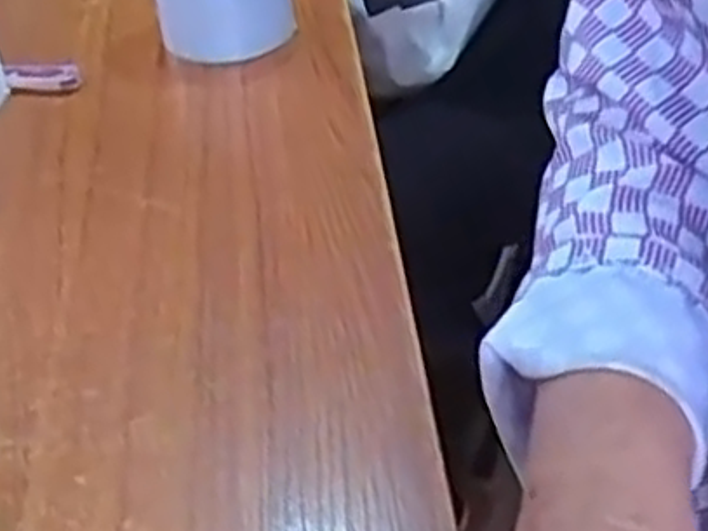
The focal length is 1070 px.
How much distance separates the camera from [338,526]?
1.259ft

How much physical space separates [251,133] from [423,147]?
0.759 ft

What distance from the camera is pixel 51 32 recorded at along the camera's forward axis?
801 millimetres

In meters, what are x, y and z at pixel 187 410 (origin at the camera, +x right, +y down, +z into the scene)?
(-0.068, 0.059, 0.430)

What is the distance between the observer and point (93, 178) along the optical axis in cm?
56.4

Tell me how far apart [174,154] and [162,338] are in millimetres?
142

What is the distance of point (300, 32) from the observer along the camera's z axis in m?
0.67

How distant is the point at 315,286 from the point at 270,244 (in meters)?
0.04

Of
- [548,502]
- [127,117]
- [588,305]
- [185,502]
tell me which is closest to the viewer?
[548,502]

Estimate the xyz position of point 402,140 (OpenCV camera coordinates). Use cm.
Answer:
(3.5, -9.1, 78.9)

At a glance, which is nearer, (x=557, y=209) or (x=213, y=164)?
(x=557, y=209)

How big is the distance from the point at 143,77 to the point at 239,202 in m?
0.14

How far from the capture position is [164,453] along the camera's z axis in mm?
413

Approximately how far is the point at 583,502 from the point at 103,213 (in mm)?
348

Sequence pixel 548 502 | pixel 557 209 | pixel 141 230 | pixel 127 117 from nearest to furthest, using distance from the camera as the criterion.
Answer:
pixel 548 502
pixel 557 209
pixel 141 230
pixel 127 117

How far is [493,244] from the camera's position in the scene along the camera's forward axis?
831mm

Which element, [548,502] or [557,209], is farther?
[557,209]

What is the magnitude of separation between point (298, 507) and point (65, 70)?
0.35m

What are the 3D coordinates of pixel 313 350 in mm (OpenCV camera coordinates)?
(-17, 37, 456)

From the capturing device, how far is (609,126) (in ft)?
1.17

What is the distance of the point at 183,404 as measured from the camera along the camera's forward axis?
0.43 metres

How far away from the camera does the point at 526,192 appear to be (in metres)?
0.83

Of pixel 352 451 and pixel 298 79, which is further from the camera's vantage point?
pixel 298 79
